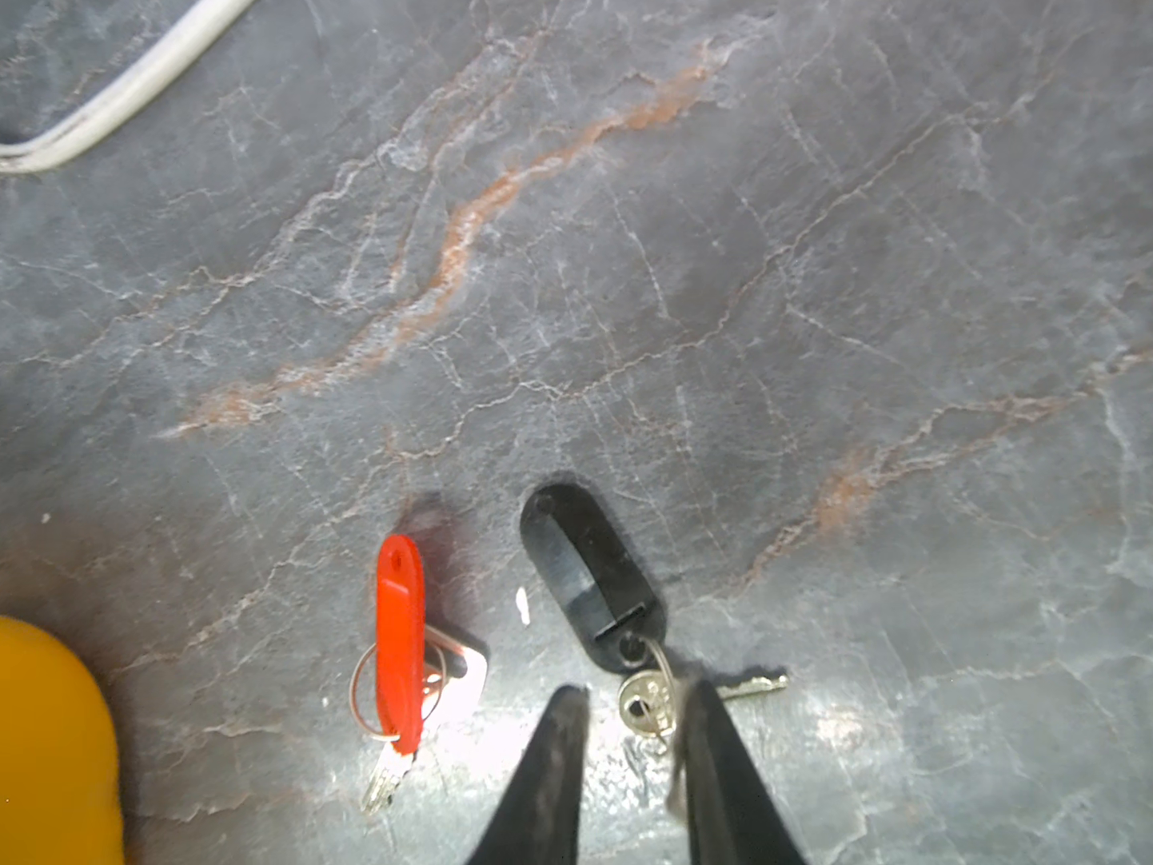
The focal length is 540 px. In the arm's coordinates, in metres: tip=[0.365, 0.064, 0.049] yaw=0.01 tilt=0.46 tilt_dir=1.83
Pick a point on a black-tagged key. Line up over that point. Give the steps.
Black-tagged key: pixel (588, 576)
Spot straight below the gripper: (655, 607)
Offset right in the image ≈ -0.017 m
Offset up in the image ≈ 0.006 m
Image right, in the arm's axes = (cos(yaw), sin(yaw)) = (cos(0.01), sin(0.01)) = (1.000, 0.010)
Image up, in the arm's axes = (-sin(yaw), cos(yaw)) = (-0.010, 1.000)
Move = offset right · image right + offset up · image up = -0.017 · (1.000, 0.010) + 0.006 · (-0.010, 1.000) = (-0.017, 0.006) m
Goal = tip + move = (0.365, 0.064) + (-0.017, 0.006) = (0.348, 0.070) m
Distance to move = √((-0.017)² + 0.006²) = 0.018 m
Lined up already (within 0.02 m)? 0.018 < 0.02, so yes
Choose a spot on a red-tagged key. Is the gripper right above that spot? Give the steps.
Red-tagged key: pixel (399, 634)
Spot straight below the gripper: (655, 607)
Offset right in the image ≈ -0.061 m
Offset up in the image ≈ -0.005 m
Image right, in the arm's axes = (cos(yaw), sin(yaw)) = (cos(0.01), sin(0.01)) = (1.000, 0.010)
Image up, in the arm's axes = (-sin(yaw), cos(yaw)) = (-0.010, 1.000)
Move = offset right · image right + offset up · image up = -0.061 · (1.000, 0.010) + (-0.005) · (-0.010, 1.000) = (-0.061, -0.006) m
Goal = tip + move = (0.365, 0.064) + (-0.061, -0.006) = (0.304, 0.058) m
Distance to move = √((-0.061)² + (-0.006)²) = 0.061 m
Lined up (within 0.02 m)? 0.061 ≥ 0.02, so no
